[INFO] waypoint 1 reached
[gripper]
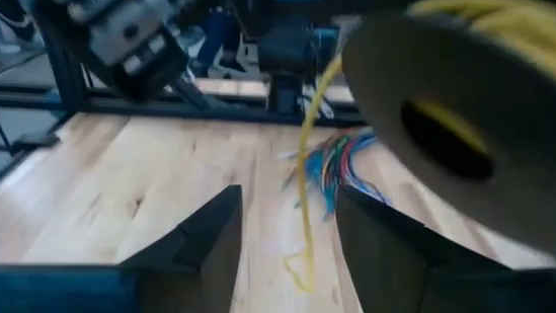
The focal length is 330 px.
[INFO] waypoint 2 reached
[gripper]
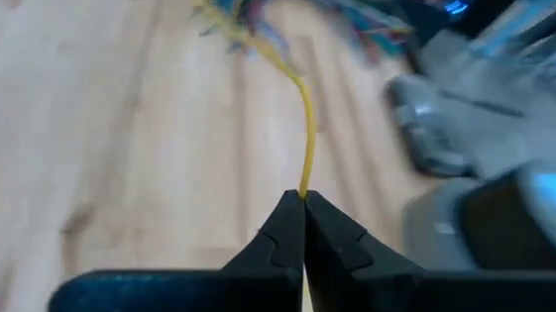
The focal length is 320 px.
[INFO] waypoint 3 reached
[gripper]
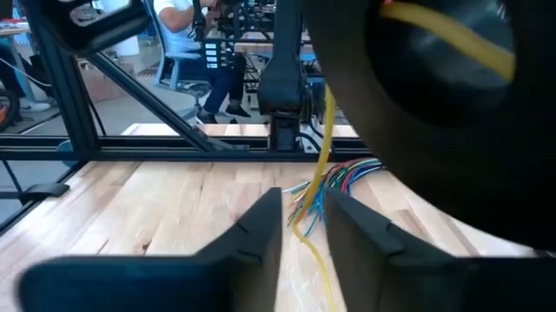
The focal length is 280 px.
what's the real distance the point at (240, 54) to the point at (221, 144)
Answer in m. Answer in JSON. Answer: {"answer_m": 1.540}
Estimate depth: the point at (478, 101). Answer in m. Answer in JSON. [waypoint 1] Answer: {"answer_m": 0.054}
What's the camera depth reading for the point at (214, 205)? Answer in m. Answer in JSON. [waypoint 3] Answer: {"answer_m": 0.392}
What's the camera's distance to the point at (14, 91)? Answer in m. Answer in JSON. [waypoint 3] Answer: {"answer_m": 2.523}
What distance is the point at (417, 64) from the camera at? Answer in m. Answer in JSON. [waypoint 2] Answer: {"answer_m": 0.523}
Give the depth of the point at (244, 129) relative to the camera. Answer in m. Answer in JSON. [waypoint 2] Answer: {"answer_m": 0.331}
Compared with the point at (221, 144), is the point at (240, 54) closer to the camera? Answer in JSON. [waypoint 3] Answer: {"answer": false}
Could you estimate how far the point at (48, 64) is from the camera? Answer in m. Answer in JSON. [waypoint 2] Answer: {"answer_m": 0.278}
